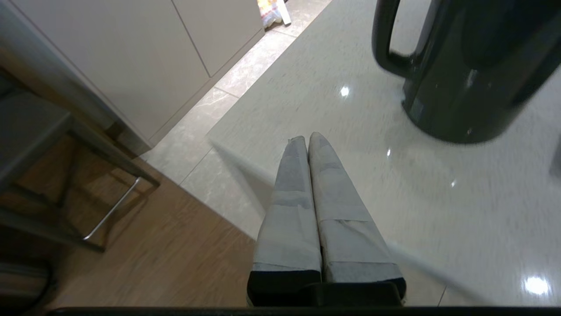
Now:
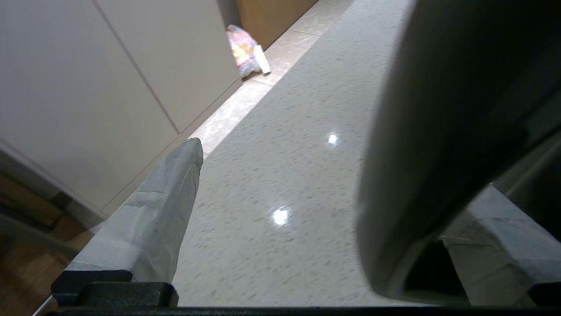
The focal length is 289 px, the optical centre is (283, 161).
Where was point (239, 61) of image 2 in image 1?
[263, 12]
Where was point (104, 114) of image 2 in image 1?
[152, 55]
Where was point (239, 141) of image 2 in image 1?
[300, 47]
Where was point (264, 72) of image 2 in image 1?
[285, 23]
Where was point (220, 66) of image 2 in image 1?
[246, 15]
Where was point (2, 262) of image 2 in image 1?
[72, 180]
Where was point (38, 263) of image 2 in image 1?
[101, 181]
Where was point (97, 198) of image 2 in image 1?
[146, 129]
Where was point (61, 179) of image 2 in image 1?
[120, 110]
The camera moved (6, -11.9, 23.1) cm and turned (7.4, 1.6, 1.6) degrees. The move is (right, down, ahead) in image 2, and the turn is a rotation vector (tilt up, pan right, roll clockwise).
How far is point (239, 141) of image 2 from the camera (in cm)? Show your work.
Same point in image 1: (300, 47)
Lens distortion: small
With the camera's turn undone = (300, 47) rotated by (-7.4, -1.6, -1.6) degrees = (289, 88)
Shift in y = 88 - 141 = -53 px
Pixels from centre = 88 - 161 = -73 px
Depth = (focal length × move down - pixels from centre × move ahead) / shift = (289 × (-11.9) - (-73) × 23.1) / (-53) = (-3439.1 - (-1686.3)) / (-53) = -1752.8 / (-53) = 33.1 cm
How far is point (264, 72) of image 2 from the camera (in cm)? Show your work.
Same point in image 1: (285, 23)
Lens distortion: small
With the camera's turn undone = (285, 23) rotated by (-7.4, -1.6, -1.6) degrees = (274, 66)
Shift in x = 274 - 264 = 10 px
Pixels from centre = 274 - 283 = -9 px
Depth = (focal length × move right - pixels from centre × move ahead) / shift = (289 × 6 - (-9) × 23.1) / 10 = (1734 - (-207.9)) / 10 = 1941.9 / 10 = 194.2 cm
